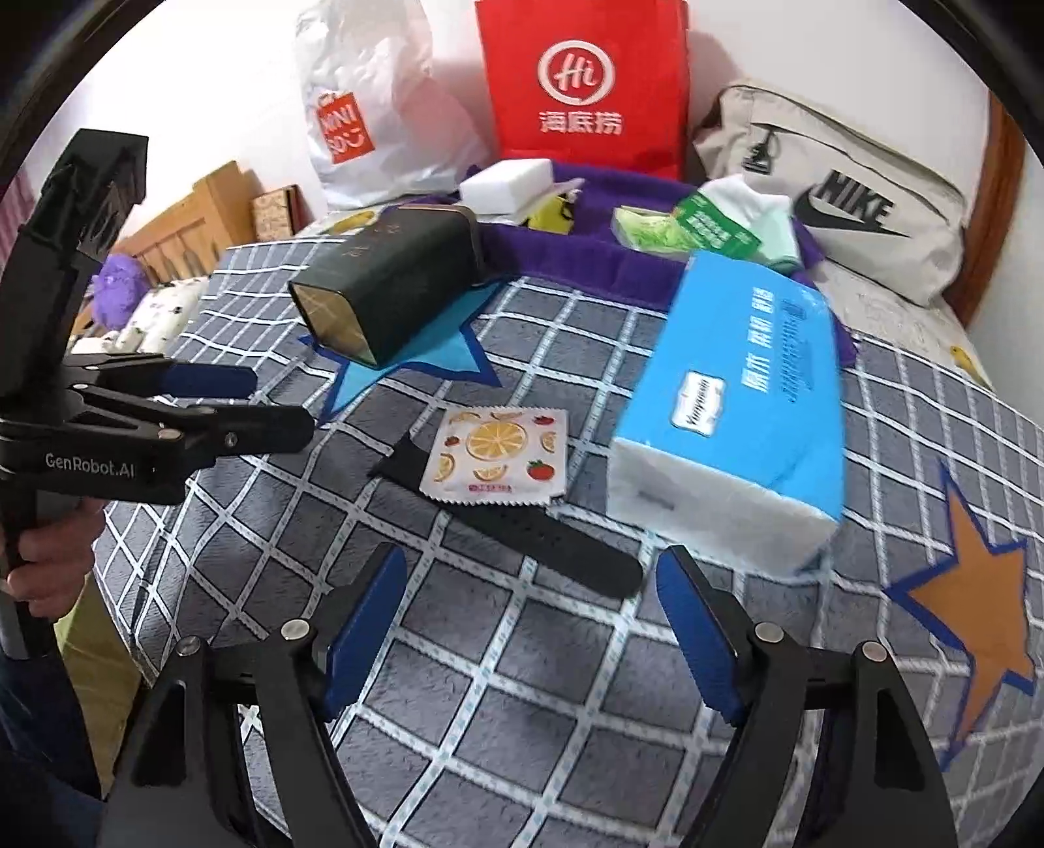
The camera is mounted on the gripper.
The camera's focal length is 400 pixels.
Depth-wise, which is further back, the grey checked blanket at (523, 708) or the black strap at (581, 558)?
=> The black strap
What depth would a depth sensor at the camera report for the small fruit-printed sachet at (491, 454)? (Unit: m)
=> 0.187 m
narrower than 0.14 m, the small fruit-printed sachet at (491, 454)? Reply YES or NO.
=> YES
